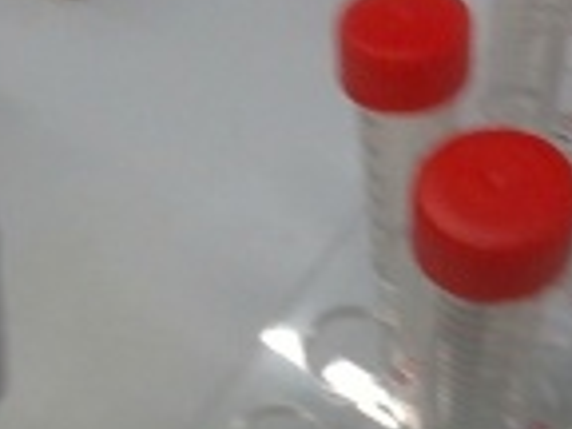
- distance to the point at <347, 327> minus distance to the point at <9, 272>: -10.9cm.
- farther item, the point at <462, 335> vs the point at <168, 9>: The point at <168, 9>.
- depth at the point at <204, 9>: 34.8cm.
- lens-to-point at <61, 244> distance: 27.7cm.
